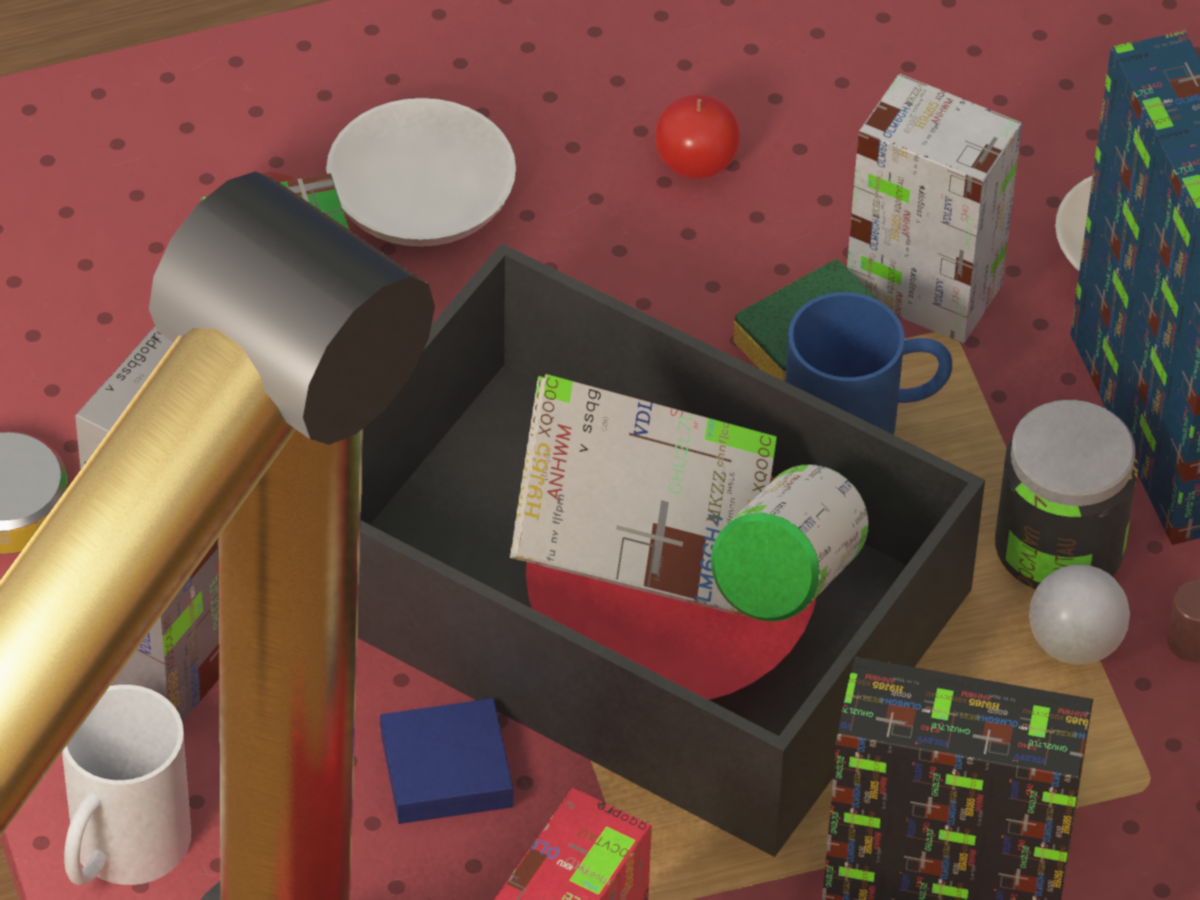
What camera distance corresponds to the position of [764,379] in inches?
132.50

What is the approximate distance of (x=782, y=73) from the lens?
370.4cm

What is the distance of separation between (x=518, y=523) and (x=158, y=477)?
2.286 ft

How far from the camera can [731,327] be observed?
355.1cm

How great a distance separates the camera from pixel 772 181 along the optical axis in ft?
11.935

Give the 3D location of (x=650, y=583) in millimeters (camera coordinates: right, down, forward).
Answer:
(33, 88, 3295)

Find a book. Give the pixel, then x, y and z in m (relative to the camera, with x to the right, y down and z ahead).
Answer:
(633, 490), at (0.022, 0.027, 3.296)

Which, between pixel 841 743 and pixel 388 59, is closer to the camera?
pixel 841 743

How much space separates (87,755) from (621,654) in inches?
14.14

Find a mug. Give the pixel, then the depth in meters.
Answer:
[858, 357], 3.499 meters

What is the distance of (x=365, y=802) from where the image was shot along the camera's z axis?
3291 mm

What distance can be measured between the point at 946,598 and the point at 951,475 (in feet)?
0.304

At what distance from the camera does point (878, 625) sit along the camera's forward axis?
3.242 m

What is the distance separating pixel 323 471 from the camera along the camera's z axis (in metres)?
2.679

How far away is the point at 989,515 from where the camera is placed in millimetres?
3449

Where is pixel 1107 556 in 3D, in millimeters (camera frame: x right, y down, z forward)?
(342, 72, 3382)

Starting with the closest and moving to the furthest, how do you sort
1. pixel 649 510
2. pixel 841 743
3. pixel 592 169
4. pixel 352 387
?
pixel 352 387 < pixel 841 743 < pixel 649 510 < pixel 592 169

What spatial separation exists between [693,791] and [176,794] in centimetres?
33.7

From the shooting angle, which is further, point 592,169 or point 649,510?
point 592,169
